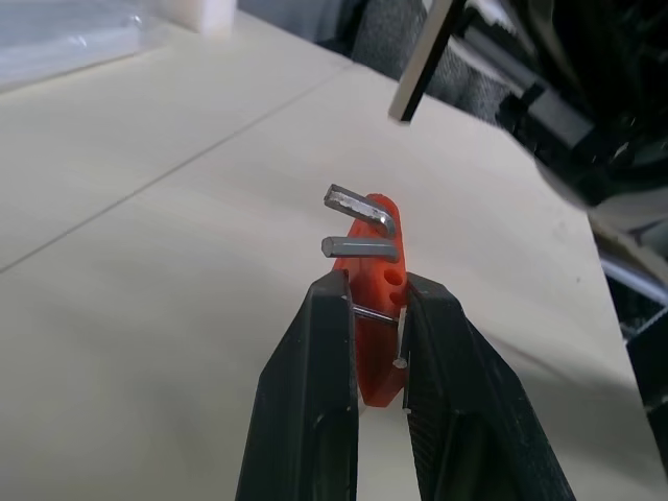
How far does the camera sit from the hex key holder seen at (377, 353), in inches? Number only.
3.4
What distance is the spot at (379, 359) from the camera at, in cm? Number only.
8.5
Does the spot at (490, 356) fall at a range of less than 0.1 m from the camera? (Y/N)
Y
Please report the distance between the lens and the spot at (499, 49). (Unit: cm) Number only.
10.8
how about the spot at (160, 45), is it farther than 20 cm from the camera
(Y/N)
Y
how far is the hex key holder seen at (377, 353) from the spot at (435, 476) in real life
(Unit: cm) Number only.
2.6
